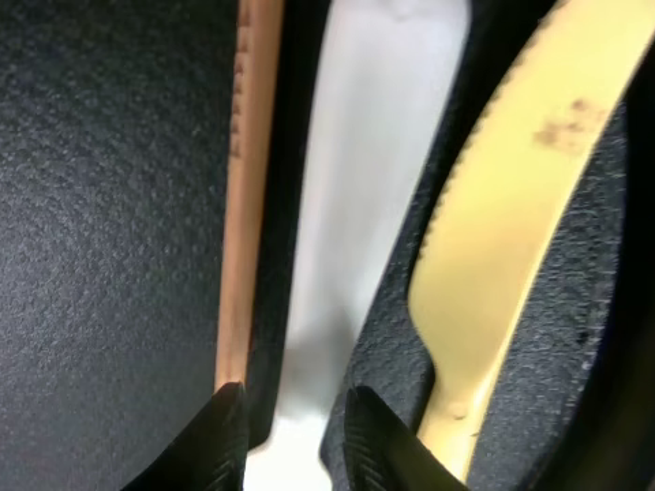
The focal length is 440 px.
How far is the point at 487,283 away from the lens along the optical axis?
93 mm

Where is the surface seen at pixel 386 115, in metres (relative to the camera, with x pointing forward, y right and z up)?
(0.085, 0.011, 0.025)

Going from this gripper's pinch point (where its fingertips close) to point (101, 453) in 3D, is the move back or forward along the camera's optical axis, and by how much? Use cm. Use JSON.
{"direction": "forward", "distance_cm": 3.8}

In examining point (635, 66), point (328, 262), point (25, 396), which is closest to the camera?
point (635, 66)

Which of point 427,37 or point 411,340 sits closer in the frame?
point 427,37

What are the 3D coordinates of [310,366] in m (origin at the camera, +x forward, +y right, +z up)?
(0.109, -0.004, -0.030)

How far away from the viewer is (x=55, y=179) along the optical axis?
0.099m

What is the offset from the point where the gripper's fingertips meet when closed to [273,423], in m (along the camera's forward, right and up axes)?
(0.021, -0.007, -0.012)

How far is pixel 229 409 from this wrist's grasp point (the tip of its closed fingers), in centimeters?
2.0

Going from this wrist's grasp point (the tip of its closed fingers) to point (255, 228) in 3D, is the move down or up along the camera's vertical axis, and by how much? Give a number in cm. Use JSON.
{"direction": "up", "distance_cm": 3.8}

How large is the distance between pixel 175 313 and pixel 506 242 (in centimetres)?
7.8

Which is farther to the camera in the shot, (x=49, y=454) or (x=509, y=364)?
(x=49, y=454)

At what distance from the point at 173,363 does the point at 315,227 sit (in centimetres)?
5.6

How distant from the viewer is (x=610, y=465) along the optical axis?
109 mm

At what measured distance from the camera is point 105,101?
0.091 m

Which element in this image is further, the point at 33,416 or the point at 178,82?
the point at 33,416

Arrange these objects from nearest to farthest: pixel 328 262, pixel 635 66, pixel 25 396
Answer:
pixel 635 66 < pixel 328 262 < pixel 25 396

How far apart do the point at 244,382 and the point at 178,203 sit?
0.048m

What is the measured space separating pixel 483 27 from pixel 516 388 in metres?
0.080

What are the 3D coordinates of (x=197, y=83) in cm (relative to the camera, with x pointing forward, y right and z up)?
(8.8, -2.6, 3.3)

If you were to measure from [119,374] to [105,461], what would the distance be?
37mm

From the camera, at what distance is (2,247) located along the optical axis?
0.107 m

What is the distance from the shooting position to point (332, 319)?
10.4cm

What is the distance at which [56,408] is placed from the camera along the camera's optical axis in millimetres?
127

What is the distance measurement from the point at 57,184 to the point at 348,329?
76mm

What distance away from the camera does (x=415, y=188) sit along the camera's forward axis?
92mm

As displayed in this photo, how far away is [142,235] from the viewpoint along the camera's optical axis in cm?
10.2
